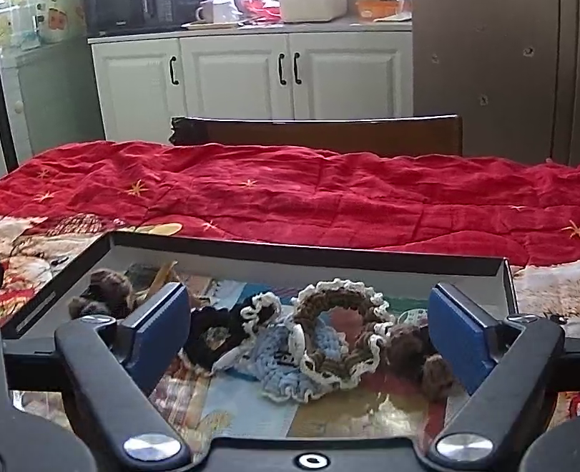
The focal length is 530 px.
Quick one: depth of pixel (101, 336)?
93 mm
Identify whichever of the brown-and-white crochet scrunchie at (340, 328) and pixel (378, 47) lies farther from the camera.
pixel (378, 47)
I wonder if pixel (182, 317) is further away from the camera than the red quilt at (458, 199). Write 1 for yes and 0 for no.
0
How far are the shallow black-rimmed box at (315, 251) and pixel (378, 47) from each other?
1475 mm
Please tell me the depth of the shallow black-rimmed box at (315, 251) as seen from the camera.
393 mm
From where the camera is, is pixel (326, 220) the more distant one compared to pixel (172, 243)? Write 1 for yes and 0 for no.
1
